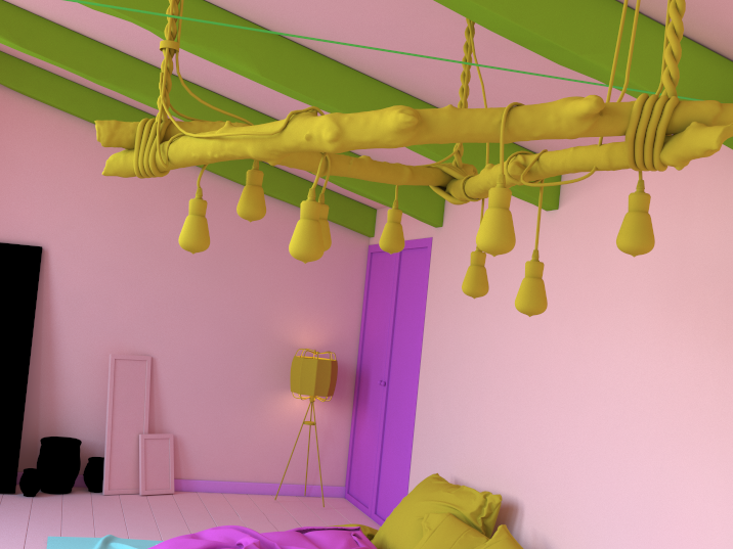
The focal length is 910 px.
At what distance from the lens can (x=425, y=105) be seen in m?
5.48

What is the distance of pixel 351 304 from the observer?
920 cm

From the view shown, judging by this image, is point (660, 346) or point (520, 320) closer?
point (660, 346)

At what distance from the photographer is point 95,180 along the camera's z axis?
8416 mm

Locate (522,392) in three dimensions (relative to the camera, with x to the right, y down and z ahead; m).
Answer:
(1.01, 0.76, 5.93)

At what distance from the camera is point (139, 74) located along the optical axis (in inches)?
265

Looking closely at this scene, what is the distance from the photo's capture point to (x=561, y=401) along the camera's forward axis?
5.47m

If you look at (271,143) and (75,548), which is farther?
(75,548)

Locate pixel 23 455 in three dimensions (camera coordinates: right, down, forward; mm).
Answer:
(-3167, 1671, 8181)

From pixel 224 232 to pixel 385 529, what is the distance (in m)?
3.69

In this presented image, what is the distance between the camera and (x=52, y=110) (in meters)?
8.30

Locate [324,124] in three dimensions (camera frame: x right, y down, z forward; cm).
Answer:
(-12, -41, 248)

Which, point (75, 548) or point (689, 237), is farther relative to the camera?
point (75, 548)

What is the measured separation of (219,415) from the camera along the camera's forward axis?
8761 mm

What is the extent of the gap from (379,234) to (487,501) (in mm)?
3750

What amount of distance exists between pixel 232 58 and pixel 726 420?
3.17m

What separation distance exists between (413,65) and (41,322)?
4.88 metres

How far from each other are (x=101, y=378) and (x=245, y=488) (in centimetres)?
176

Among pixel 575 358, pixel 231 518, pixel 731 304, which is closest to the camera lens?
pixel 731 304

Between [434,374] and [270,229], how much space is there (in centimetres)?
253

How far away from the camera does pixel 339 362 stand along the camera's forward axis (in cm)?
915

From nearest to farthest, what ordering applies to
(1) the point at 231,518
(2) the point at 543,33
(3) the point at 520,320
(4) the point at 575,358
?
(2) the point at 543,33 → (4) the point at 575,358 → (3) the point at 520,320 → (1) the point at 231,518

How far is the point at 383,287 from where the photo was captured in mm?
8764
